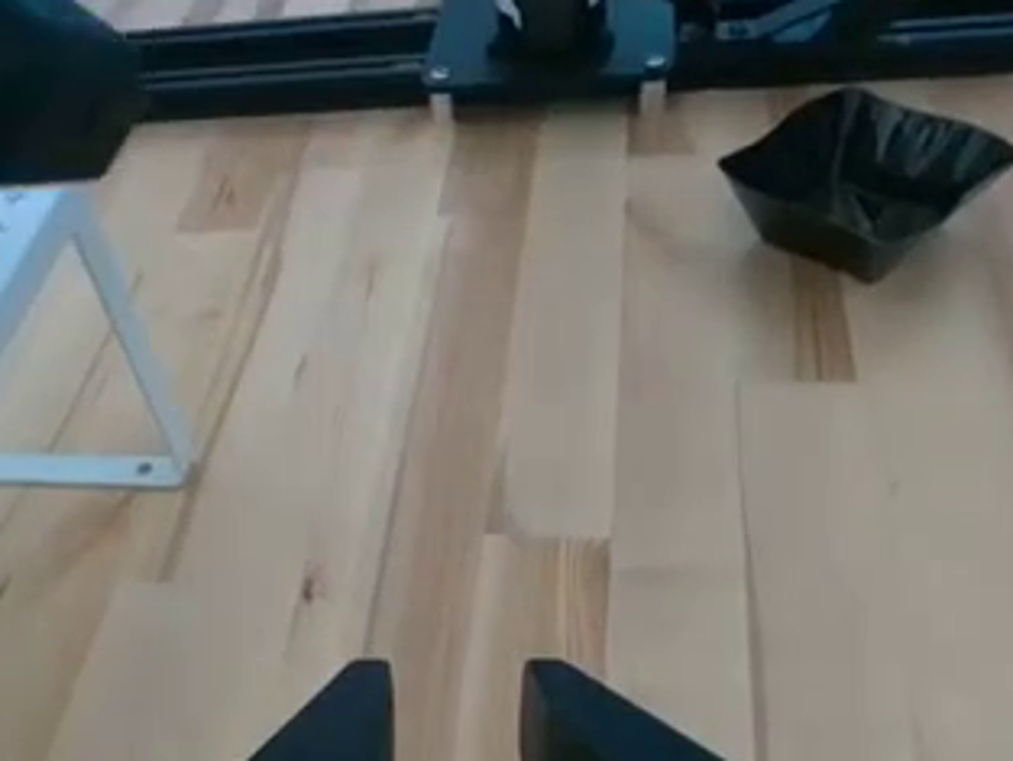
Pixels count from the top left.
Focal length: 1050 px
need width of the black mini shaped plate near (865, 166)
8.2 centimetres
Depth to the black mini shaped plate near (865, 166), please.
44.3 centimetres
